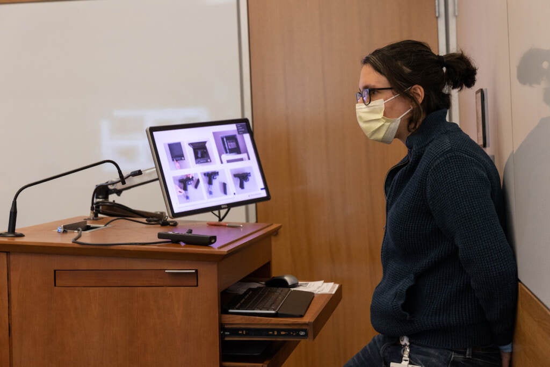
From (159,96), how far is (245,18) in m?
0.60

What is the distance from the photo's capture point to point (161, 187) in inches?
78.7

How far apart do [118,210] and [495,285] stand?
1.49 m

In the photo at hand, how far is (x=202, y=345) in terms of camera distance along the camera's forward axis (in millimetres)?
1664

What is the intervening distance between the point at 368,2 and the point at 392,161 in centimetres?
78

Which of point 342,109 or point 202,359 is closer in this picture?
point 202,359

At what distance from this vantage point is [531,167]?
1.17 m

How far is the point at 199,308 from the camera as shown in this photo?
5.46 ft

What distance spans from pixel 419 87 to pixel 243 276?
80 cm

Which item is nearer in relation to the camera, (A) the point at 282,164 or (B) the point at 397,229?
(B) the point at 397,229

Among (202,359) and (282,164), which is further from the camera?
(282,164)

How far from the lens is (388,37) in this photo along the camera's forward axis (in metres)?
2.93

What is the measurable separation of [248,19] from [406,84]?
1.61 metres

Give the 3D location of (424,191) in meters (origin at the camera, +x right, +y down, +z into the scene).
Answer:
(0.35, 0.02, 1.40)

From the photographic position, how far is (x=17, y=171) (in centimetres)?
323

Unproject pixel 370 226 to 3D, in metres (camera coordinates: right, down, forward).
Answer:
(0.48, 0.21, 2.98)

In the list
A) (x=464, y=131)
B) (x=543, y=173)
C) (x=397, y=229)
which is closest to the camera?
(x=543, y=173)

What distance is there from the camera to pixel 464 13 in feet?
8.16

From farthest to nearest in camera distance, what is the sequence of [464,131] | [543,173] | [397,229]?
[464,131]
[397,229]
[543,173]

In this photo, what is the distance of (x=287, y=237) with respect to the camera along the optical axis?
305 centimetres

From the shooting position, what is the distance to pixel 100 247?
1.70m

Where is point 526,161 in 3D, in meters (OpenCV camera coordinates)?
(0.51, -0.04, 1.22)

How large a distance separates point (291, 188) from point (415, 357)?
1.65 m
